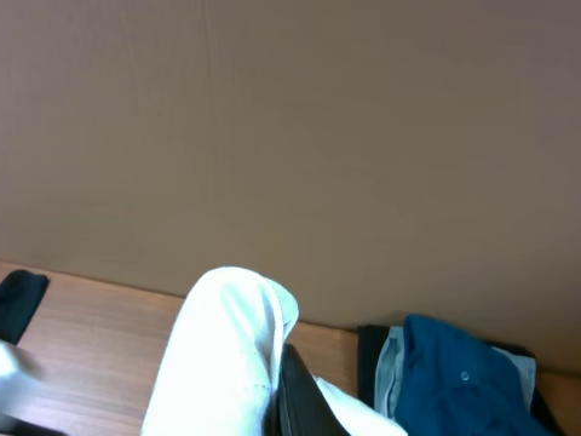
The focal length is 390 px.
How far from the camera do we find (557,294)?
54.8cm

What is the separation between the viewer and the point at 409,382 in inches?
21.48

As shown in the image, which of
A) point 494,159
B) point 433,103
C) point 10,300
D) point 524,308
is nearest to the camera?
point 433,103

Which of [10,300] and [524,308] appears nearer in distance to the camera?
[524,308]

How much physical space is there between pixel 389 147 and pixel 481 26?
5.60 inches

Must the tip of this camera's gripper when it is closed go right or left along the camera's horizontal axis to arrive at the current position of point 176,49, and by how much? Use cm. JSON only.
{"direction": "left", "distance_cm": 11.4}

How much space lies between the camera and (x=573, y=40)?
1.074 feet

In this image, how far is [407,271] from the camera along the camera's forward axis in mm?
580

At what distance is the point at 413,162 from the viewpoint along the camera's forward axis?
1.460 ft

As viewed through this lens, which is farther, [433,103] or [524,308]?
[524,308]

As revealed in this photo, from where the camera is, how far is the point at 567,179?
16.60 inches

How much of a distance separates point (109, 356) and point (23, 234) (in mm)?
297

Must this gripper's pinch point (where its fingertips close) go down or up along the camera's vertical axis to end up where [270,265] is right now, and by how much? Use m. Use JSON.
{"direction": "down", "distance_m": 0.043}

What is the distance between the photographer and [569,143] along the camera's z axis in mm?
392

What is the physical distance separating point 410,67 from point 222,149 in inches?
9.25

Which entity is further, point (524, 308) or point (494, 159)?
point (524, 308)

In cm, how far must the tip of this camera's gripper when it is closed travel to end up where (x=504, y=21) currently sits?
35.2

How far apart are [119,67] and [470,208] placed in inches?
17.27

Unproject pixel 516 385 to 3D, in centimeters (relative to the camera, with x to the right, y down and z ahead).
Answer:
(31.8, 23.6, 56.6)

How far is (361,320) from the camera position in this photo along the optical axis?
2.271 feet

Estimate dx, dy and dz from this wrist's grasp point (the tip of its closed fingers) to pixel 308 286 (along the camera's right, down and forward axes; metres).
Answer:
(0.034, 0.079, 0.560)

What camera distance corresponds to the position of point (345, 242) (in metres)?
0.56

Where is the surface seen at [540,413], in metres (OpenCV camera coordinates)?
(0.370, 0.290, 0.597)

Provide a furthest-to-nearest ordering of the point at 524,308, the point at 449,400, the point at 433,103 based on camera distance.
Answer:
1. the point at 524,308
2. the point at 449,400
3. the point at 433,103

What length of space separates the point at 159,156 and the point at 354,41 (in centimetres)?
29.1

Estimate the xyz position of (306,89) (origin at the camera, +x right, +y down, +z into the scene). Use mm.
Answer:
(17, -133, 406)

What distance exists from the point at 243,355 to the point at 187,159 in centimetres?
45.4
